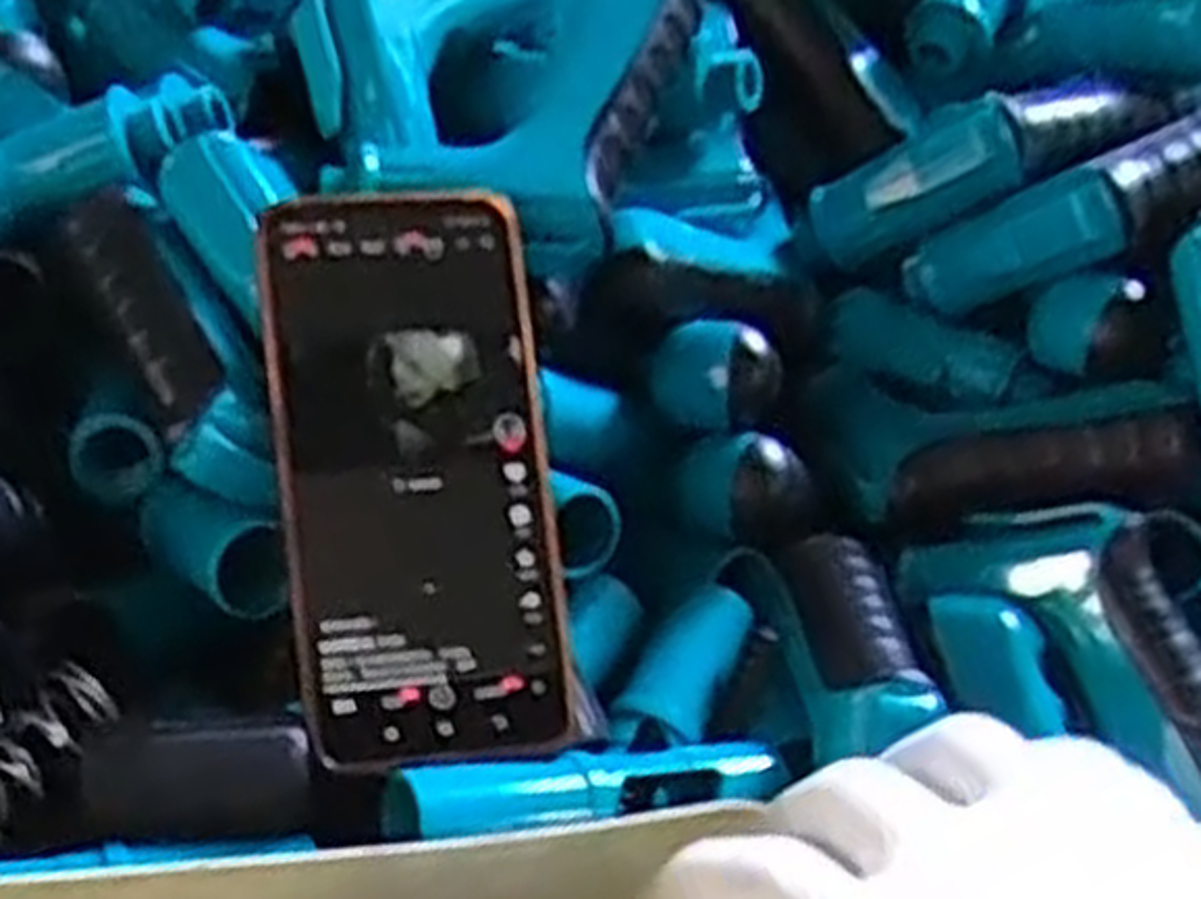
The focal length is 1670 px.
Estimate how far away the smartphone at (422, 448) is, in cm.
47.6
